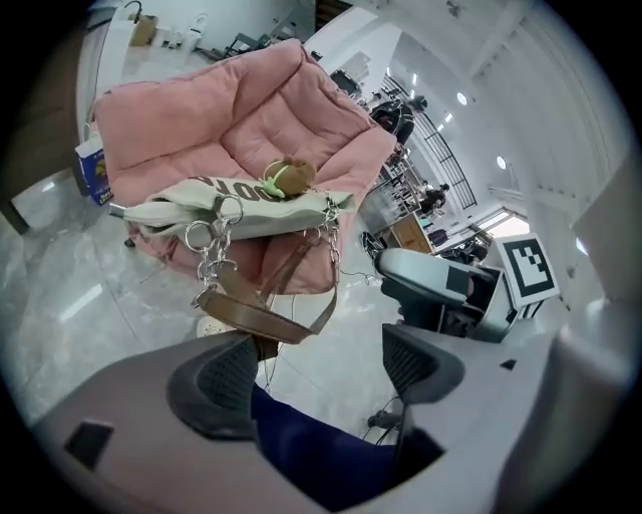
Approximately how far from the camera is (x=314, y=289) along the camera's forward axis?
0.266 m

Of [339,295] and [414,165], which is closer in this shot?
[339,295]

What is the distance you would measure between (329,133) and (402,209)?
10.694 feet

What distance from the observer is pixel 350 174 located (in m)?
0.454

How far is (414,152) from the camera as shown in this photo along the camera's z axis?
439.7 cm

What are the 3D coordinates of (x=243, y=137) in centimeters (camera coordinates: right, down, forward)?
(-25.9, -39.9, 39.8)

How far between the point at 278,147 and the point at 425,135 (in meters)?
7.044

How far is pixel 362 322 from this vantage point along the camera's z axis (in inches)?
49.09

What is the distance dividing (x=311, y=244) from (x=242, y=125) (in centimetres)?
49.6

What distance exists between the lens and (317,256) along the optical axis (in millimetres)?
264

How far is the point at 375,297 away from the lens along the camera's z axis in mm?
1596

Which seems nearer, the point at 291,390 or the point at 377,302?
the point at 291,390

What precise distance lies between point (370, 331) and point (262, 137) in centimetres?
155.0

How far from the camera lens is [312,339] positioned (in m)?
0.836

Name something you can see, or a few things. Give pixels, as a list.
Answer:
- backpack (236, 211)

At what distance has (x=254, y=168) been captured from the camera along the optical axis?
460 millimetres

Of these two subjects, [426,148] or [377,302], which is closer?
[377,302]

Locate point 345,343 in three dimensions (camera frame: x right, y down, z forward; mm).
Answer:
(184, 642, 1002)
